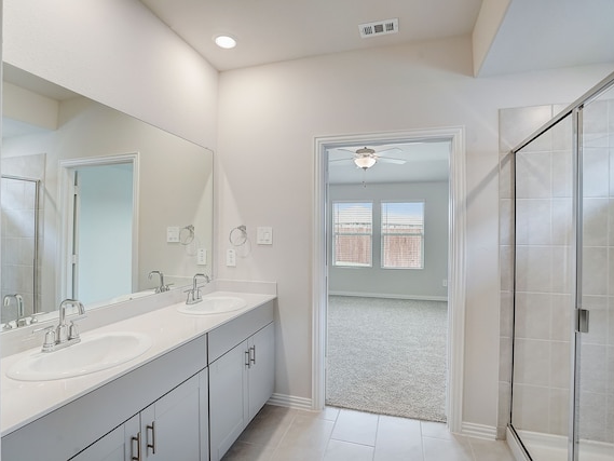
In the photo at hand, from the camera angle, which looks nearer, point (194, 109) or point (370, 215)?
point (194, 109)

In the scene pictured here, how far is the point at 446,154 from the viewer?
4.81 m

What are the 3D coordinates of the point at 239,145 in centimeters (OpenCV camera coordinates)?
(-54, -68, 252)

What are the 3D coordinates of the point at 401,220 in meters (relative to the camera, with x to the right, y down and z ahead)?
(1.87, -0.19, 6.29)

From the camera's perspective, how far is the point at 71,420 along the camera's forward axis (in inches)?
38.7

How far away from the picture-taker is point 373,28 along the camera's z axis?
204 centimetres

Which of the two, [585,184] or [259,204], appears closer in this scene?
[585,184]

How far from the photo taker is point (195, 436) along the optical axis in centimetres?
153

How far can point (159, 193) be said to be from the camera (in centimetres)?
208

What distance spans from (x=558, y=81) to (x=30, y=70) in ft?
9.08

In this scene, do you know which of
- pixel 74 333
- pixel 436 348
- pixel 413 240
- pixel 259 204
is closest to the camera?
pixel 74 333

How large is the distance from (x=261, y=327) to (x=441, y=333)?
3.04 metres

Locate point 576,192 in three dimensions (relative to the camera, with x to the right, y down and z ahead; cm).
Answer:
(131, -18, 155)

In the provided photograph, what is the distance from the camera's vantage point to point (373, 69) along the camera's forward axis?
2240 millimetres

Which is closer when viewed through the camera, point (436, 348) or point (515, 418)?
point (515, 418)

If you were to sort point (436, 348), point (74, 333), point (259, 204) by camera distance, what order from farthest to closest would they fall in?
1. point (436, 348)
2. point (259, 204)
3. point (74, 333)

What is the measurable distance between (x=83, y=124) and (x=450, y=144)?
217 cm

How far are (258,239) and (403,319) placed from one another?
133 inches

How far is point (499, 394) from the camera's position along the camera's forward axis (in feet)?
6.68

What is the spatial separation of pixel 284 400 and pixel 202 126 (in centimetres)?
216

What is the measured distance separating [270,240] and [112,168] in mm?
1122

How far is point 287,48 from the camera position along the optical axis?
226cm

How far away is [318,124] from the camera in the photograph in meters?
2.34
